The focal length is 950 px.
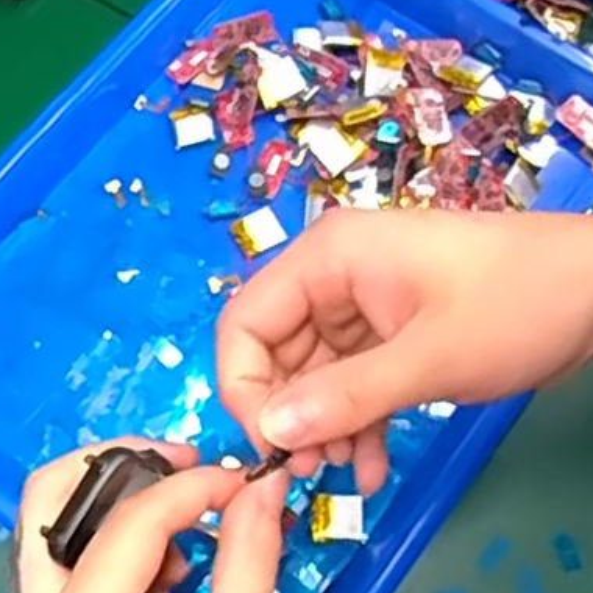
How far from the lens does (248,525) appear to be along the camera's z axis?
0.277 m

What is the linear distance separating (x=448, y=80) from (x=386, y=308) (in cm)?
22.0

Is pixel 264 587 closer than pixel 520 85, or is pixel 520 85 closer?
pixel 264 587

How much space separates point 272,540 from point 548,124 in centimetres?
27.7

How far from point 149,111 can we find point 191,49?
4.0 cm

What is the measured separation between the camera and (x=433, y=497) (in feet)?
1.321

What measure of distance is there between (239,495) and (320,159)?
20.8 centimetres

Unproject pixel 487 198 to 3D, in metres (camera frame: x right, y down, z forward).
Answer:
(0.085, -0.044, 0.432)

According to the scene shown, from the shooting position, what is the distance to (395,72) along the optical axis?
1.447 ft

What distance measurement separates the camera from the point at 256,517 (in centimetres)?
27.9

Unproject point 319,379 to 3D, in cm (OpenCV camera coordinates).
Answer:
(0.7, 2.5, 28.2)

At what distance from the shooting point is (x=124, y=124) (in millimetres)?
464

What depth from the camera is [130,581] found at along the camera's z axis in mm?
253

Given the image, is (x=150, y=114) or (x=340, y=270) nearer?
(x=340, y=270)

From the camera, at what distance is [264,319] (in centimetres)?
28.7

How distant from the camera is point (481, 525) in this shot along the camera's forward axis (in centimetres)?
40.6

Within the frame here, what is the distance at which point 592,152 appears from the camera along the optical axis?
1.521 ft

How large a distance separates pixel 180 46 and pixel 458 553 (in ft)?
0.912

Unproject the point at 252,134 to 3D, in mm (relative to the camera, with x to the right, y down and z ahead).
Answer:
(-22, -78, 459)

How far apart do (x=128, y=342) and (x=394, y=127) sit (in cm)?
15.7

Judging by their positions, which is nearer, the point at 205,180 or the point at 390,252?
the point at 390,252
